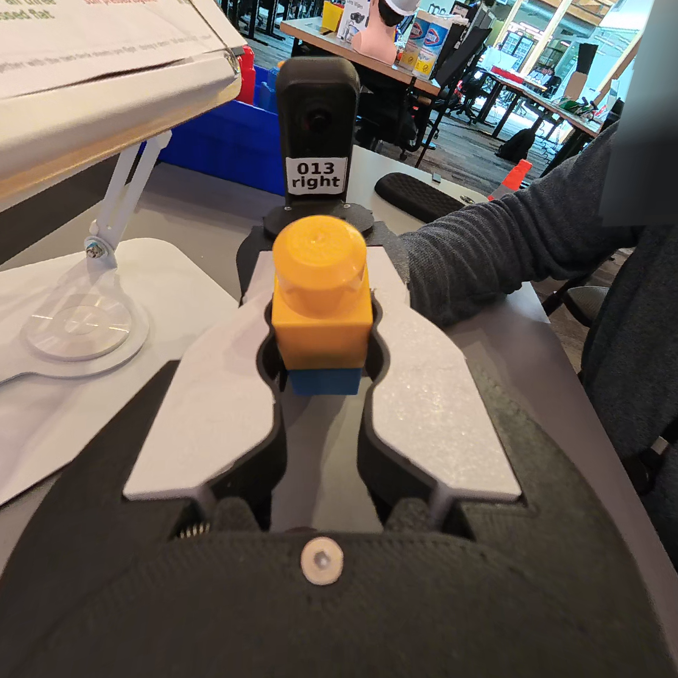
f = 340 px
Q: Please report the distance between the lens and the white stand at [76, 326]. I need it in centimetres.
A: 23.2
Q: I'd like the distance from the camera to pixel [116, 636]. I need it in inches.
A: 1.7
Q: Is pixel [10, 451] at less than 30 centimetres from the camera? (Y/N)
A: Y.
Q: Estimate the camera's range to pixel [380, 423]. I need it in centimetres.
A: 7.6
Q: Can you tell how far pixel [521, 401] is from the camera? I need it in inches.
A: 14.0
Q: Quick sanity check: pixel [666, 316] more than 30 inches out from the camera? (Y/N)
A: N.
